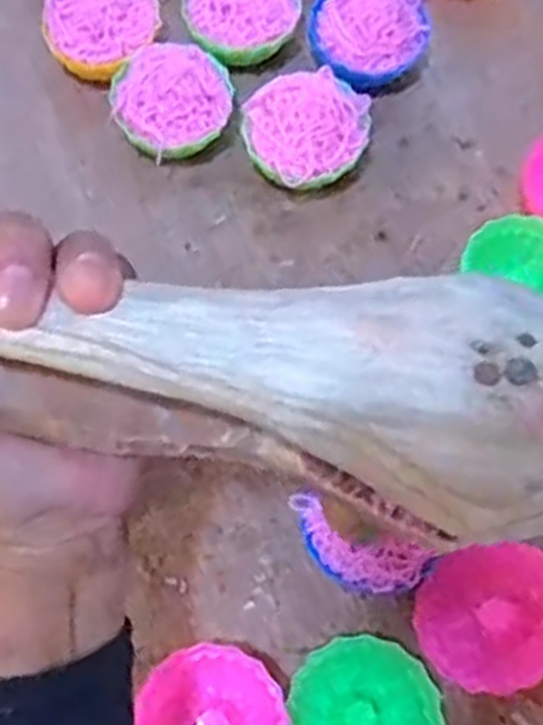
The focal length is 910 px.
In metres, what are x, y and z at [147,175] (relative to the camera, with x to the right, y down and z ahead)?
(-0.066, -0.097, 0.477)

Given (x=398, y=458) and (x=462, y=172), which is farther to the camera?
(x=462, y=172)

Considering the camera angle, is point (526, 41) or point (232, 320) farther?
point (526, 41)

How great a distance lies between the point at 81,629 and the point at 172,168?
273mm

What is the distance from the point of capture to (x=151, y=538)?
0.40m

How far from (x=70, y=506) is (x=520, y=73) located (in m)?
0.38

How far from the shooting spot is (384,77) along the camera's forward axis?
19.03 inches

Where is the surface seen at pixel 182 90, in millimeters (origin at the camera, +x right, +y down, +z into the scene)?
(-44, -133, 452)

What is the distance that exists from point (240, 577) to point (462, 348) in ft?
0.66

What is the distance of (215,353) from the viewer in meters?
0.23

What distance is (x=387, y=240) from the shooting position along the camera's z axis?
18.44 inches

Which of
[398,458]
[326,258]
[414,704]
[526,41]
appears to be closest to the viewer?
[398,458]

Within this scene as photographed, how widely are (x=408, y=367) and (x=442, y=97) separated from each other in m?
0.32

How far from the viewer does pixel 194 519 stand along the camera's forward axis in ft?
1.34

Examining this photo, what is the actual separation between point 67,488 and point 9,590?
35 millimetres

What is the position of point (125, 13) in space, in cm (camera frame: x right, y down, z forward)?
(-7.5, -17.8, 47.2)

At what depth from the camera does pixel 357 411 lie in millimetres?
230

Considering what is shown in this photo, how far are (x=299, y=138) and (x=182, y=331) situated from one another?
23.9 cm

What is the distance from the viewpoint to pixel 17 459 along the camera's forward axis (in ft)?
0.85

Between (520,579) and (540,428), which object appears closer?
(540,428)

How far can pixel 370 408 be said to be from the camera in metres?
0.23

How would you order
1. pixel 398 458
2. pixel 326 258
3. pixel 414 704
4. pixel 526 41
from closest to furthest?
pixel 398 458 < pixel 414 704 < pixel 326 258 < pixel 526 41

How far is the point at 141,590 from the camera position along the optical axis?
0.39 meters
